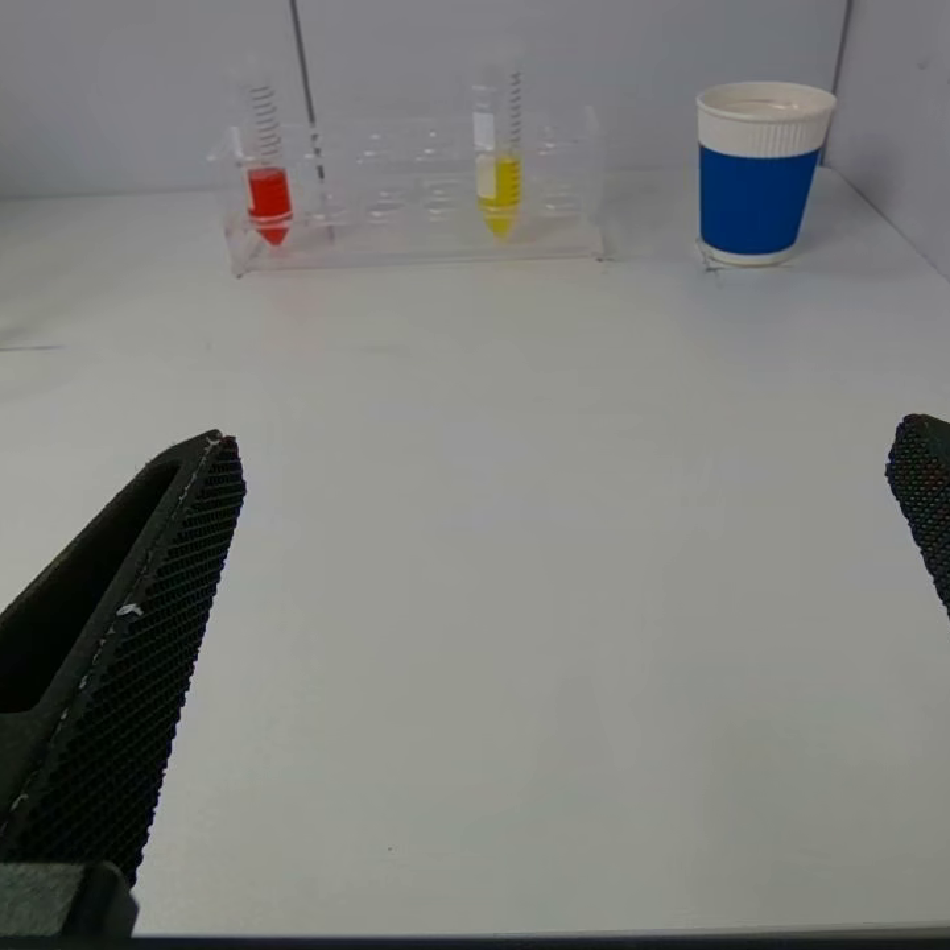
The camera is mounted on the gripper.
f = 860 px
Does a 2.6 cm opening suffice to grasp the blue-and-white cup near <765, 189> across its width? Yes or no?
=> No.
